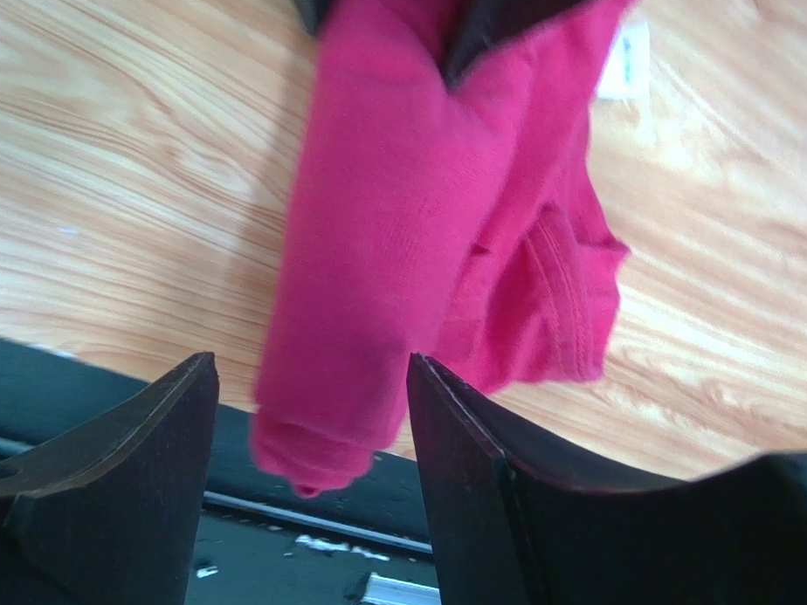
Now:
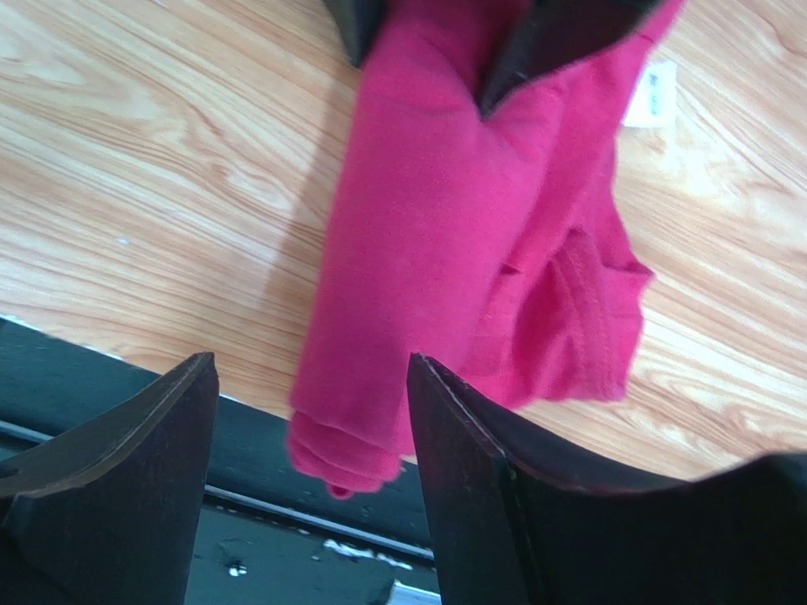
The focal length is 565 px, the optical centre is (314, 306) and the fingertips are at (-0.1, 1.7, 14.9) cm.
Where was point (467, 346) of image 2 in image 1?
[438, 332]
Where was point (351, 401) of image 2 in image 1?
[319, 395]
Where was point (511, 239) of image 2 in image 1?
[481, 218]
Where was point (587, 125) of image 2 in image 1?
[559, 95]
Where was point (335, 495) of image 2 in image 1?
[303, 494]
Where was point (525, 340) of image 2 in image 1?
[498, 323]
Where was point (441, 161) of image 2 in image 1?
[406, 137]
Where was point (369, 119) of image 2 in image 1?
[329, 93]
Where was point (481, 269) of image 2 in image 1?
[451, 250]
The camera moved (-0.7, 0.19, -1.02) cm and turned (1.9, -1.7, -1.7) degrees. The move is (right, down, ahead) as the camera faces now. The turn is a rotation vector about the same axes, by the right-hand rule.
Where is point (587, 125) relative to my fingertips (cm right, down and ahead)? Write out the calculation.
Match in image 1: (559, 95)
Lens distortion: small
With the camera's turn undone = (559, 95) rotated by (-1.9, 1.7, 1.7) degrees = (582, 121)
Disparity in x = 582 - 587 = -5 px, too small to triangulate
Depth: about 21.7 cm
Right of the camera = (x - centre x) * depth / focal length = (587 - 314) * 21.7 / 565 = 10.5 cm
Down from the camera = (y - centre y) * depth / focal length = (125 - 306) * 21.7 / 565 = -7.0 cm
Offset = (right, down, depth) - fingertips = (10.5, -7.0, 21.7) - (-0.1, 1.7, 14.9) = (10.6, -8.7, 6.8) cm
Between the fingers? no
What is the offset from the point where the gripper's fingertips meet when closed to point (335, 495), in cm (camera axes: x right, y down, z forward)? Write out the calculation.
Match in image 1: (303, 494)
Lens distortion: small
With the camera's turn undone = (303, 494) rotated by (-1.9, 1.7, 1.7) degrees = (314, 515)
Disparity in x = 314 - 335 = -21 px
Pixels from centre = 314 - 314 = 0 px
Depth = (focal length * move right - pixels from centre * move ahead) / disparity = (565 * (-0.7) - 0 * (-1.02)) / (-21) = (-395.5 - 0) / (-21) = -395.5 / (-21) = 18.8 cm
Right of the camera = (x - centre x) * depth / focal length = (335 - 314) * 18.8 / 565 = 0.7 cm
Down from the camera = (y - centre y) * depth / focal length = (495 - 306) * 18.8 / 565 = 6.3 cm
Offset = (right, down, depth) - fingertips = (0.7, 6.3, 18.8) - (-0.1, 1.7, 14.9) = (0.8, 4.6, 3.9) cm
Between the fingers? no
